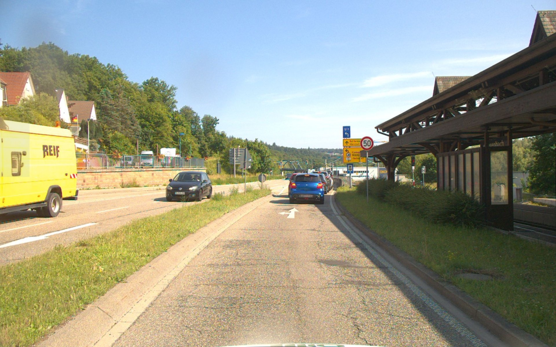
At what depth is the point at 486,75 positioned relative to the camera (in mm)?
14924

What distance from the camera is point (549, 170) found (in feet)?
133

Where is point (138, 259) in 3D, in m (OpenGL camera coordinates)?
(-2.07, -1.22, -6.73)

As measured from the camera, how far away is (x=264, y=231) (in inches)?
451

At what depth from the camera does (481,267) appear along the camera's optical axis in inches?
256

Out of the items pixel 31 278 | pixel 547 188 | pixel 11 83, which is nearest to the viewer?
pixel 31 278

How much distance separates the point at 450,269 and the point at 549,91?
492cm

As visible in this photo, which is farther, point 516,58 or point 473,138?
point 473,138

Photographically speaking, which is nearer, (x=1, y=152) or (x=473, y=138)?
(x=1, y=152)

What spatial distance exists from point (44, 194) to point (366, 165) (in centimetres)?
2624

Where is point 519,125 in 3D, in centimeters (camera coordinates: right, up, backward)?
(678, 125, -1342)

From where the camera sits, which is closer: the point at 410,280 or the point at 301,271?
the point at 410,280

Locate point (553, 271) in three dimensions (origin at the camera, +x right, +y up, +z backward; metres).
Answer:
(3.79, -1.35, -6.54)

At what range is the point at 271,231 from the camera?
37.8 ft

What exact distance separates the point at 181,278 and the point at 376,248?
420 cm

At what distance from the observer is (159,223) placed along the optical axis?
35.3ft

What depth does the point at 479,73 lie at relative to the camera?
48.6 ft

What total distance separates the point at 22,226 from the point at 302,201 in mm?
14109

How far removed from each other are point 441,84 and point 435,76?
23.5 inches

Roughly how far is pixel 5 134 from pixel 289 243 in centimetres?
830

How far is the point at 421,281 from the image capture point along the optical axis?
21.3 feet

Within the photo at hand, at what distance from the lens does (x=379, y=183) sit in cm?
2327

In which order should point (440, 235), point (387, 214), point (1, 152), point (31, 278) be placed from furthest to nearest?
1. point (387, 214)
2. point (1, 152)
3. point (440, 235)
4. point (31, 278)
